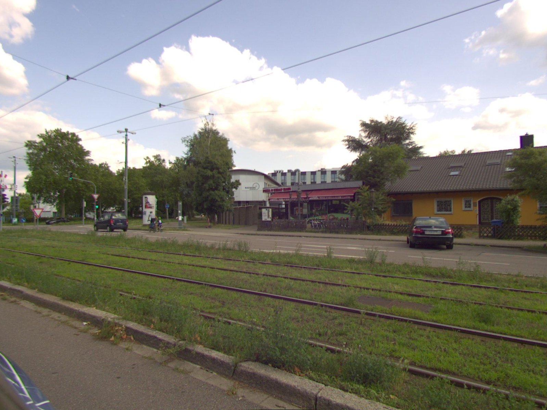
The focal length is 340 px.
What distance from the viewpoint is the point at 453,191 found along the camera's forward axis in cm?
2695

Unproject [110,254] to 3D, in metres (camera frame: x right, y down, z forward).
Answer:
(-6.31, 1.85, 13.45)

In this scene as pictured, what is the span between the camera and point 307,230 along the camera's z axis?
27.9 m

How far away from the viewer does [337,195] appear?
2912 cm

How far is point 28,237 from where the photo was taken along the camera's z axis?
77.4ft

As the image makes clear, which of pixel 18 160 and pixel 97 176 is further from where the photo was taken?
pixel 97 176

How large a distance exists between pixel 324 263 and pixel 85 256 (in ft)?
27.4

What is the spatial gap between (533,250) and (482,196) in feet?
43.0

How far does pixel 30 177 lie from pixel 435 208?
6745 centimetres

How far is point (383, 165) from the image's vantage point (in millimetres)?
29200

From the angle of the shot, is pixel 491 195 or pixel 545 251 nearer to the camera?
pixel 545 251

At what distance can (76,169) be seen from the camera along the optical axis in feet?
235

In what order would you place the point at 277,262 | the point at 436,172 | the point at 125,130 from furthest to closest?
the point at 125,130 > the point at 436,172 > the point at 277,262

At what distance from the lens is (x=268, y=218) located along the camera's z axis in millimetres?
30129

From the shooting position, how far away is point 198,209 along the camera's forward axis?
3932cm

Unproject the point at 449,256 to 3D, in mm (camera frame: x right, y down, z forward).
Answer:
(6578, 1855, 12543)

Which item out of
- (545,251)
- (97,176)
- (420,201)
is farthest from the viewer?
(97,176)

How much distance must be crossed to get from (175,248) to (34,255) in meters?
5.36

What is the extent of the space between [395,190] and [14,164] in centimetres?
6404

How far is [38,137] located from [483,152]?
76.4 metres

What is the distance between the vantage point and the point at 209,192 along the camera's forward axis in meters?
38.2

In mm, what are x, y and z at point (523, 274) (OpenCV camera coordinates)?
(6375, 1719, 8462)

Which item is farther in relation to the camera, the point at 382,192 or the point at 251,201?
the point at 251,201
